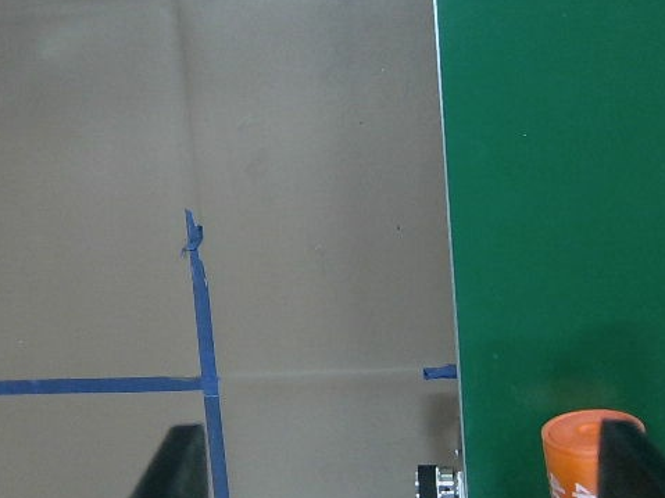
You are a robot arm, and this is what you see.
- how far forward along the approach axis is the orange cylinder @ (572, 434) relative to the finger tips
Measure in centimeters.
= 13.6
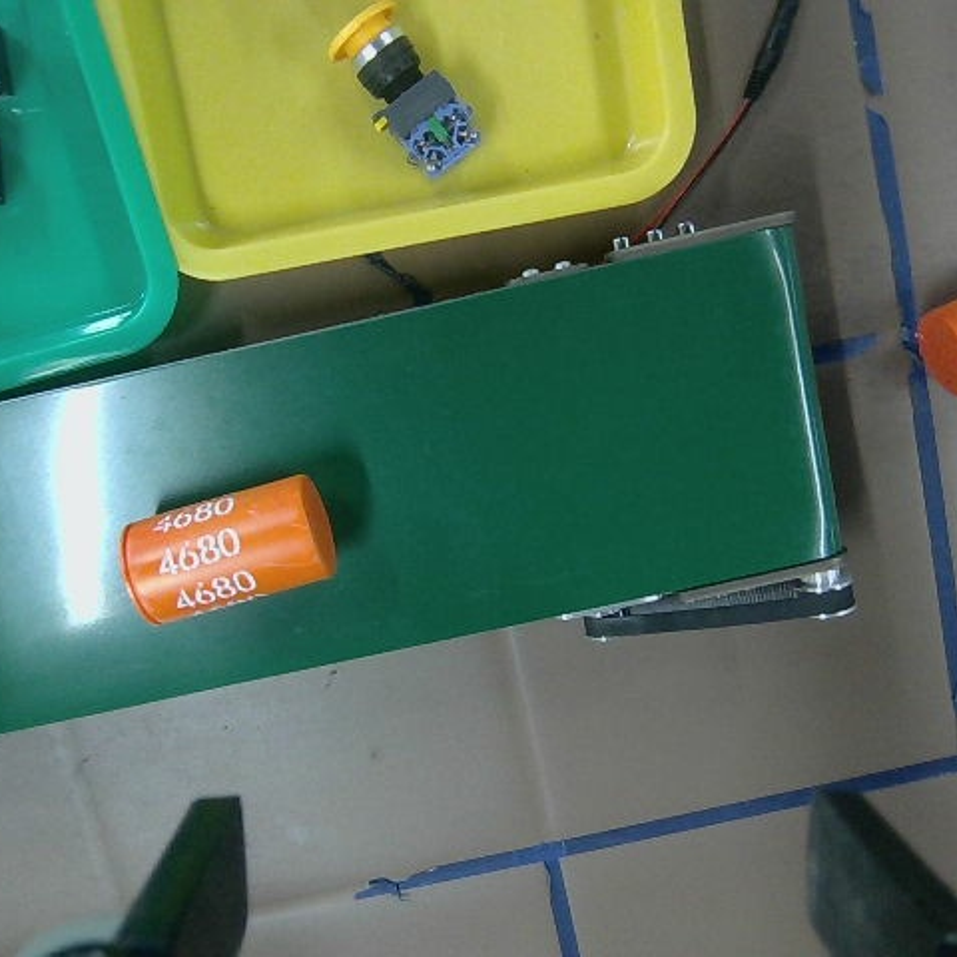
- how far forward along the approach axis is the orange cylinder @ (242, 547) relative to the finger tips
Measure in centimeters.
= 23.0
